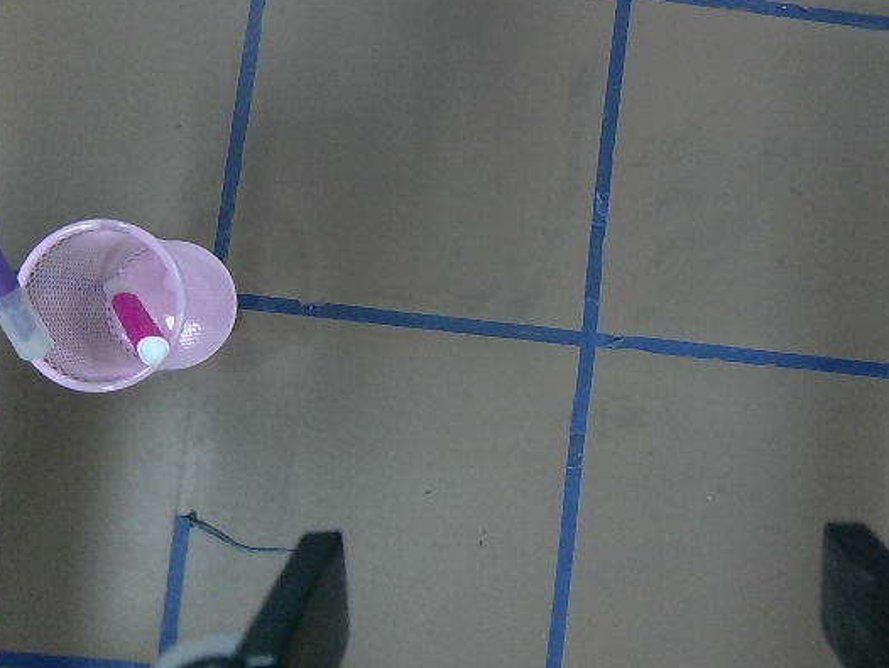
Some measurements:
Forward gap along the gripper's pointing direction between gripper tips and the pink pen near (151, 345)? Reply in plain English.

The axial distance from the jaws to the pink pen near (151, 345) is 23.9 cm.

